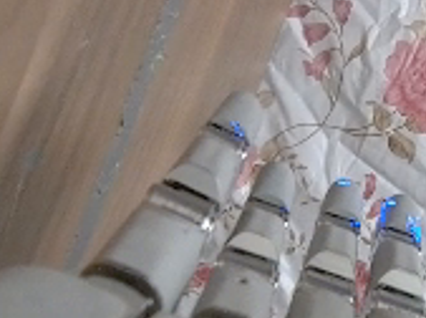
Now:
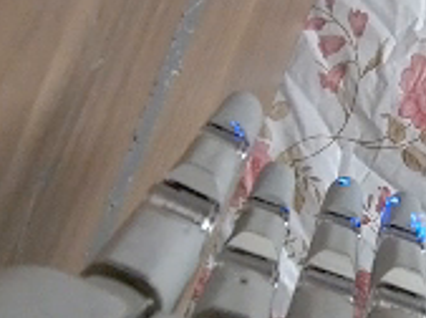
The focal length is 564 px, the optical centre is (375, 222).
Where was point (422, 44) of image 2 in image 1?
[406, 30]
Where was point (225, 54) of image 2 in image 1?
[210, 39]
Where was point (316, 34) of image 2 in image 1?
[300, 21]
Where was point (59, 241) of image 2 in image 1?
[46, 225]
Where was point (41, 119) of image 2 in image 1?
[28, 101]
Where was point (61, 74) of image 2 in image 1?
[47, 54]
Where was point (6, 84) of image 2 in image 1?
out of view
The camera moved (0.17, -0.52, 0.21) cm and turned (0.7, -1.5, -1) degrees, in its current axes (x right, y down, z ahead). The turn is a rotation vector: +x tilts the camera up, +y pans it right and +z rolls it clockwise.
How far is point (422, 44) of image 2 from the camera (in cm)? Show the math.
In image 1: (406, 30)
Lens distortion: small, but non-square pixels can throw off triangulation
Estimated depth ≈ 52.6 cm
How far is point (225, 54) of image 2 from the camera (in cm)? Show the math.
In image 1: (210, 39)
Lens distortion: small, but non-square pixels can throw off triangulation
Estimated depth ≈ 32.8 cm
